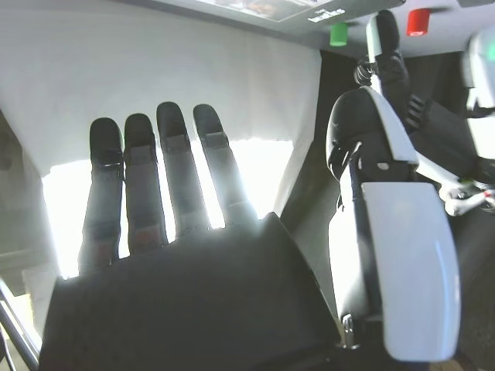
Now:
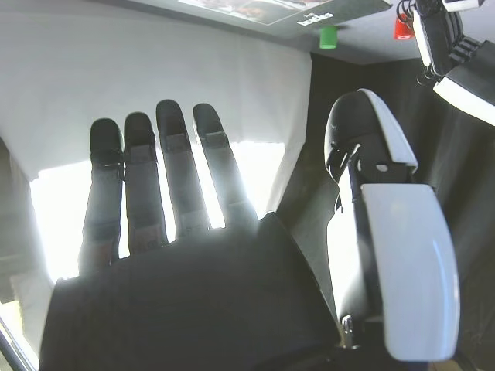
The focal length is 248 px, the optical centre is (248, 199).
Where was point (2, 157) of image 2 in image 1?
[15, 152]
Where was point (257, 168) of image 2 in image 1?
[265, 166]
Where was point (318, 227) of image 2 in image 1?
[323, 226]
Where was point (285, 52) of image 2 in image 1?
[294, 49]
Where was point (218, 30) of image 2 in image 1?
[227, 27]
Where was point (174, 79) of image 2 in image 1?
[183, 77]
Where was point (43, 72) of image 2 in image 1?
[55, 69]
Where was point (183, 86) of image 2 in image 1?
[192, 84]
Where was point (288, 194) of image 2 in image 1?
[295, 192]
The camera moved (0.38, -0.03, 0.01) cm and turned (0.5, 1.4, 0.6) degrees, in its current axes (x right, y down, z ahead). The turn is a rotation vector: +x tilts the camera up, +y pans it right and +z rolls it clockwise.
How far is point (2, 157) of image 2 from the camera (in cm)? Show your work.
Same point in image 1: (15, 152)
Lens distortion: too large to triangulate
Depth ≈ 33.7 cm
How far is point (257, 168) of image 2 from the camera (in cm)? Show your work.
Same point in image 1: (265, 166)
Lens distortion: small
Corrected for the turn = (265, 166) rotated by (-0.5, -1.4, -0.6) degrees = (259, 168)
Disparity in x = 259 - 257 = 2 px, too small to triangulate
Depth ≈ 62.4 cm
